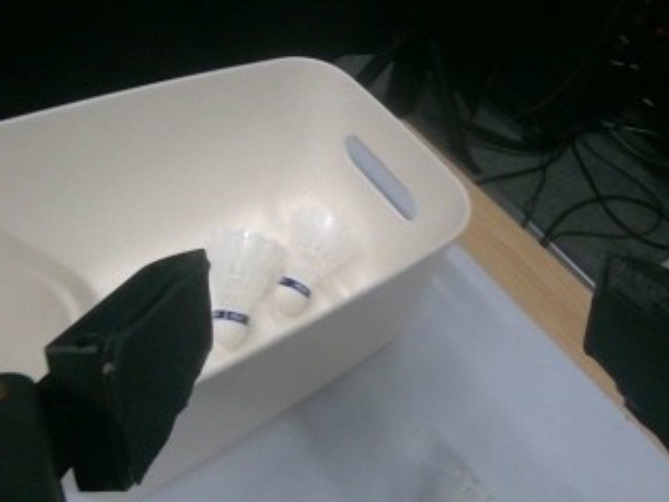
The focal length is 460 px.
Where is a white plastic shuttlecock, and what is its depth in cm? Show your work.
Location: (243, 252)
Edge pixels: (221, 344), (249, 230)
Apparent size = sqrt((249 - 221)^2 + (344 - 230)^2) = 117 px
Physical size ≈ 8.4 cm
Depth = focal length * physical size / apparent size = 460 * 8.4 / 117 = 33.0 cm
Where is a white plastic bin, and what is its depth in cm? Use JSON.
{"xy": [67, 193], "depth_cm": 29.0}
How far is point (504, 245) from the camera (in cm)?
47.5
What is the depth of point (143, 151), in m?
0.30
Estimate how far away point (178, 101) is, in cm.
29.1
